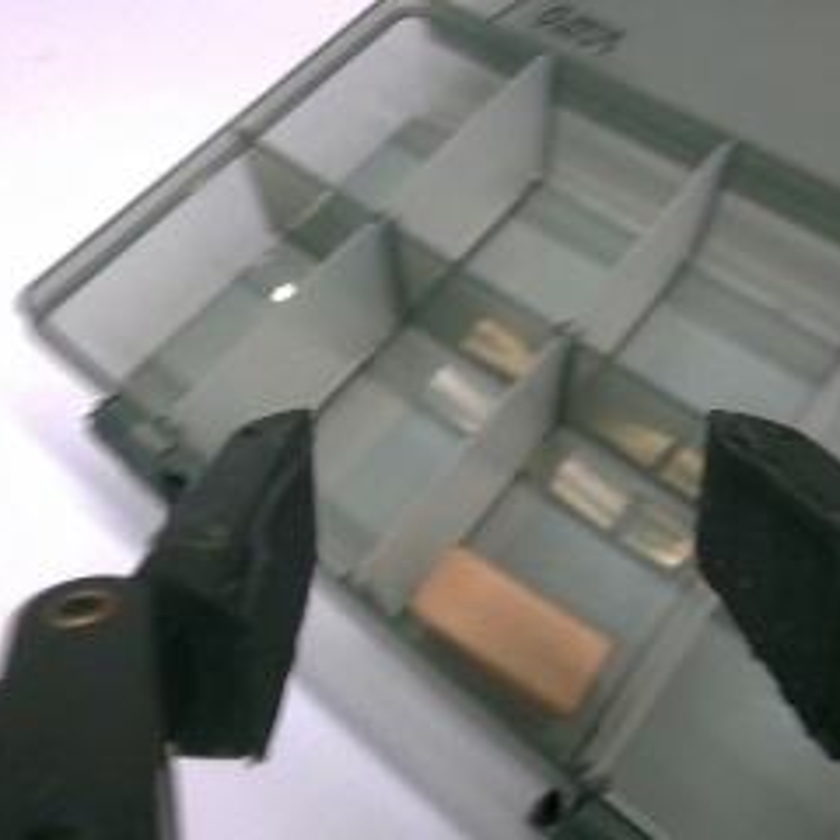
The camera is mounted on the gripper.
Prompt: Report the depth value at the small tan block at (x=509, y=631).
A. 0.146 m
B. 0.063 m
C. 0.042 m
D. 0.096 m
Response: A.

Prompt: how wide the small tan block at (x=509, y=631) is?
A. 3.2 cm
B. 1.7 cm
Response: B.

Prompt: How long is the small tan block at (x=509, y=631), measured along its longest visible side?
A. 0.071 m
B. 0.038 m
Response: B.

